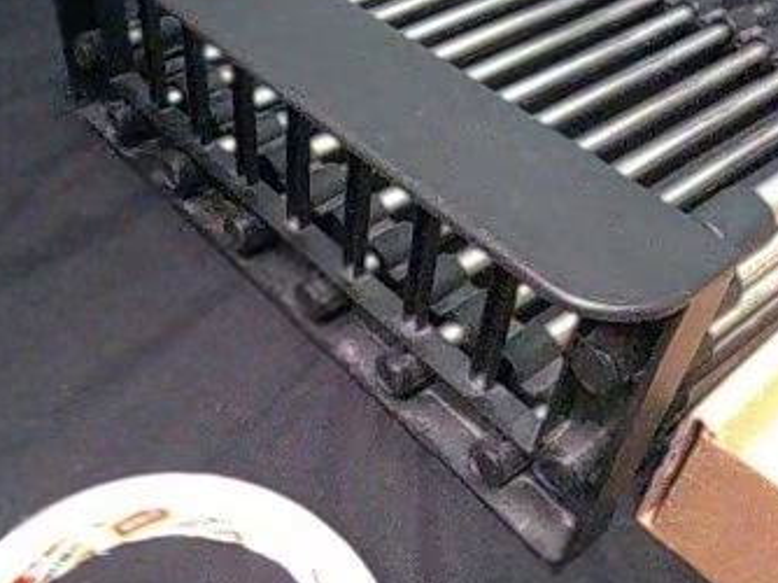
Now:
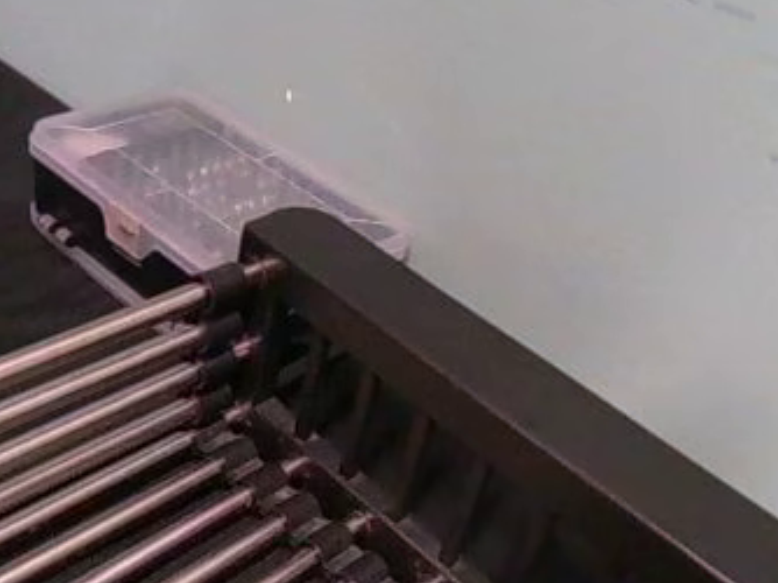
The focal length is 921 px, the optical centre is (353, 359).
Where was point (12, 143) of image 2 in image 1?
out of view
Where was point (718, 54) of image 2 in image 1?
out of view
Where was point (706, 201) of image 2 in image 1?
out of view
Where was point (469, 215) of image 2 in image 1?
out of view
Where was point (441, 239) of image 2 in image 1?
out of view
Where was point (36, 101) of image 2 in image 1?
out of view
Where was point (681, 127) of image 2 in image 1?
out of view
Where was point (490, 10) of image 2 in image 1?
out of view
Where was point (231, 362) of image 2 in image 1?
out of view
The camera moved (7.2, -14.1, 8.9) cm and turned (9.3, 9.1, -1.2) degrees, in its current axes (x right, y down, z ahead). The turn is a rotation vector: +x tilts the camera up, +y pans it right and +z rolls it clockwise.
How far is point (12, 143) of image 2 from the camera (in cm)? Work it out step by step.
Match in image 1: out of view, so can't triangulate
Depth by eye ≈ 49.2 cm
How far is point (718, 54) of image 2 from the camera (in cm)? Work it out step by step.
Match in image 1: out of view, so can't triangulate
Depth by eye ≈ 27.8 cm
